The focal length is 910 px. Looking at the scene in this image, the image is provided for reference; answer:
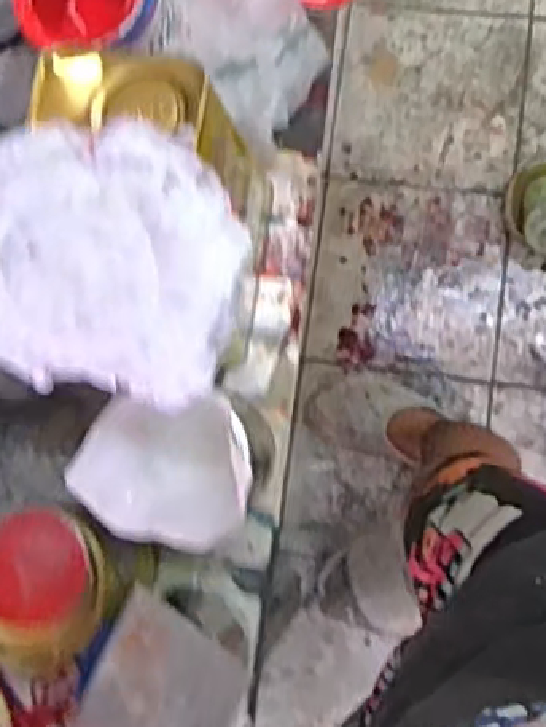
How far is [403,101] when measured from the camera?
1.49 meters

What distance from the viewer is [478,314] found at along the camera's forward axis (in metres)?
1.45

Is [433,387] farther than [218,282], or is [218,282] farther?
[433,387]

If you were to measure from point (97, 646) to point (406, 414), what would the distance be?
81.6 centimetres

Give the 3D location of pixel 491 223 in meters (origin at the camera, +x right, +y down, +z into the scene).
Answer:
(0.360, -0.232, 1.465)

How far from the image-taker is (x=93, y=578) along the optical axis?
627 mm

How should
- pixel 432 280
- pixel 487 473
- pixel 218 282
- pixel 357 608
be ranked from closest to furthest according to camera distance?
pixel 218 282
pixel 487 473
pixel 357 608
pixel 432 280

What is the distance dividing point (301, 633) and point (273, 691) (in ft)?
0.38

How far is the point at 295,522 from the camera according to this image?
57.83 inches

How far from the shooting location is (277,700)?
1493 mm

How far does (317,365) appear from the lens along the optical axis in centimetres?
147.1

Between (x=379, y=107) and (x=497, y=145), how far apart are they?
20.7 cm

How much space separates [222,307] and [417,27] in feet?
3.85

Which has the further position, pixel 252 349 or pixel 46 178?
pixel 252 349

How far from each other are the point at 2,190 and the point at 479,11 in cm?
120.2

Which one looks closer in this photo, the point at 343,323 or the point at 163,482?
the point at 163,482

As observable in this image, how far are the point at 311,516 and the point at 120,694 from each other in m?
0.83

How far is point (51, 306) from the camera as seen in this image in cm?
50.4

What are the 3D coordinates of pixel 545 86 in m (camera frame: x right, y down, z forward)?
(0.453, -0.461, 1.458)

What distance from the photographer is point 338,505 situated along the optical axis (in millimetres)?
1459

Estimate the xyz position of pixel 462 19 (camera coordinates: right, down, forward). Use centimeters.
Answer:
(32.3, -58.7, 149.4)

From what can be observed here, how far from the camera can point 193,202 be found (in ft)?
1.65

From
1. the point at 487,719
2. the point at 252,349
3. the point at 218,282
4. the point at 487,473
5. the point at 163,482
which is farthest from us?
the point at 487,473
